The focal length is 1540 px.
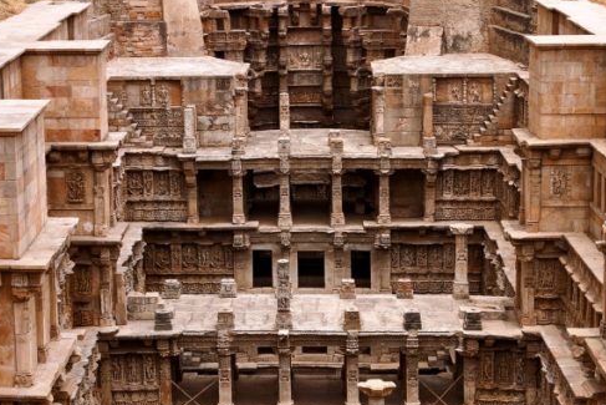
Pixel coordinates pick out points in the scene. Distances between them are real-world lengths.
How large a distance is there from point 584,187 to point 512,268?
9.64 ft

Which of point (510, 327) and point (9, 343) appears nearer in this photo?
point (9, 343)

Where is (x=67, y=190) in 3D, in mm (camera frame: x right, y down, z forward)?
(-4418, -231, 29003)

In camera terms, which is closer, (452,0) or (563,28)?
(563,28)

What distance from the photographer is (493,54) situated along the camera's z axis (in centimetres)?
4028

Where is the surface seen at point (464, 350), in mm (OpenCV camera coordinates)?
(3069, 2806, 29053)

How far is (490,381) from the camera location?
96.4 ft

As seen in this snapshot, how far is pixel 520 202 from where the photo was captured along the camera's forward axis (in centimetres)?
3096

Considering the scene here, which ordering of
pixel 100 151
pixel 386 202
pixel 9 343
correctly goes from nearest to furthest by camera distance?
pixel 9 343, pixel 100 151, pixel 386 202

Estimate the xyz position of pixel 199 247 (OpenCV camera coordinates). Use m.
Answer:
(-2.35, 1.02, 35.02)

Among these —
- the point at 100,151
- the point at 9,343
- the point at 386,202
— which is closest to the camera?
the point at 9,343

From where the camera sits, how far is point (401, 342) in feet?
95.8

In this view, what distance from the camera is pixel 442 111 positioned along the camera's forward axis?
35.7m

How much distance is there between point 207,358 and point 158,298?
166 cm

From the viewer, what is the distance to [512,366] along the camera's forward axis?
29.4 metres

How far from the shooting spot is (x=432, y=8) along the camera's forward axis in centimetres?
4171

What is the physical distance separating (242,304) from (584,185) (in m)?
7.27

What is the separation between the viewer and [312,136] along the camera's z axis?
3835 centimetres

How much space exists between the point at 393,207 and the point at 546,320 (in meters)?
7.89

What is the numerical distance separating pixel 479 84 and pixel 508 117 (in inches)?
45.1

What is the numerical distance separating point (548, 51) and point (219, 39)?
17665 millimetres

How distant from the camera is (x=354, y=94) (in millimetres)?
46076
